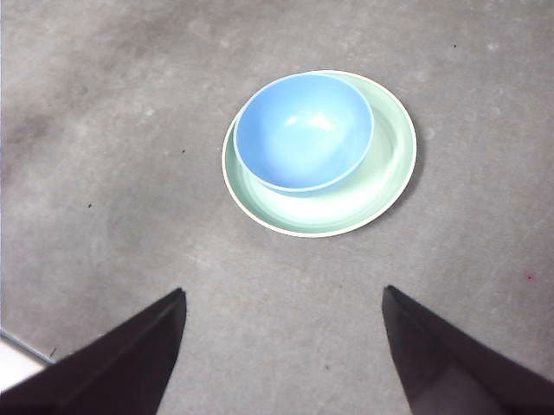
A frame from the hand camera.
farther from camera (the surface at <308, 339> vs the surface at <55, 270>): surface at <55, 270>
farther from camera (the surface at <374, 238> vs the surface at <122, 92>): surface at <122, 92>
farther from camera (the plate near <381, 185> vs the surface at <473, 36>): surface at <473, 36>
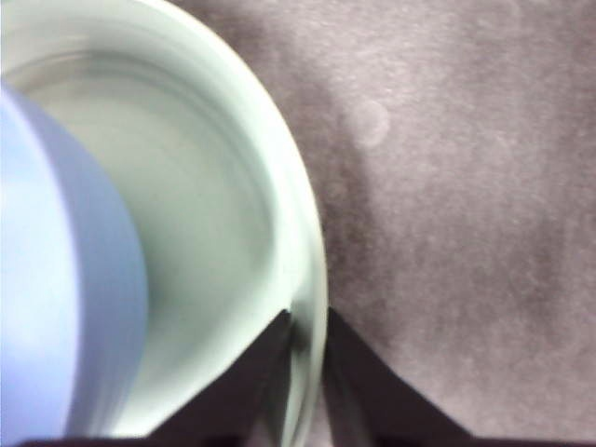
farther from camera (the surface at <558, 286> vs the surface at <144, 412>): surface at <144, 412>
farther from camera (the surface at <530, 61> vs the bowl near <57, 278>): bowl near <57, 278>
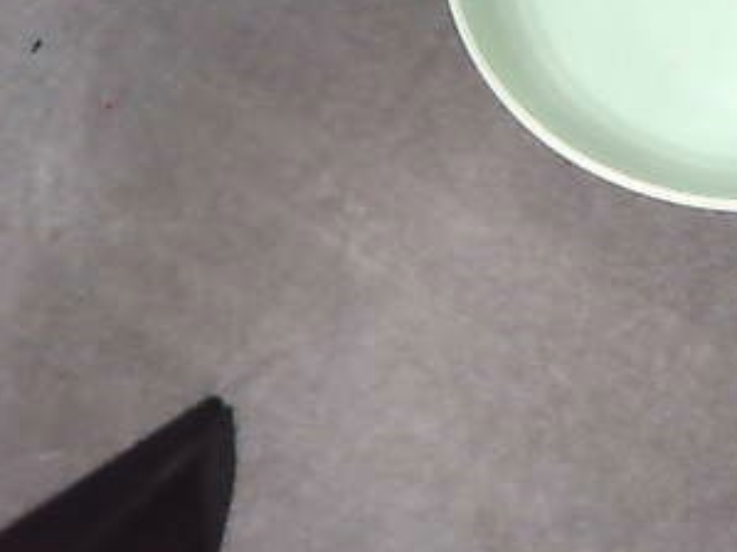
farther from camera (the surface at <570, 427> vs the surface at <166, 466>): surface at <570, 427>
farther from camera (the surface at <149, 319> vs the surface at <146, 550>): surface at <149, 319>
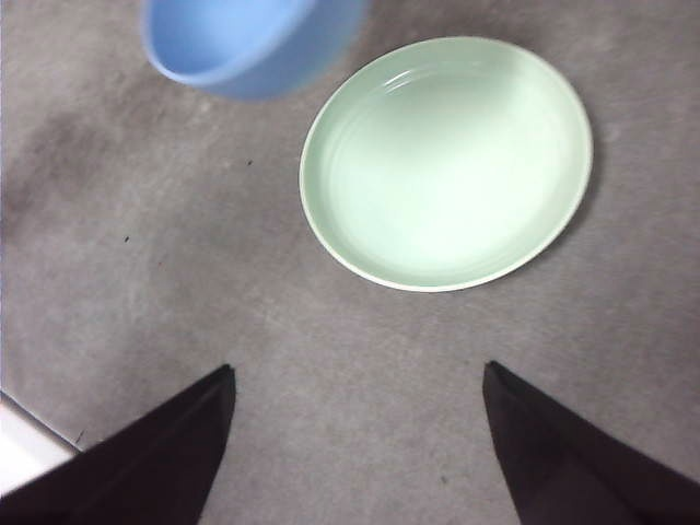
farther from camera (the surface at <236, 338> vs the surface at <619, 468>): surface at <236, 338>
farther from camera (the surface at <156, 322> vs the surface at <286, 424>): surface at <156, 322>
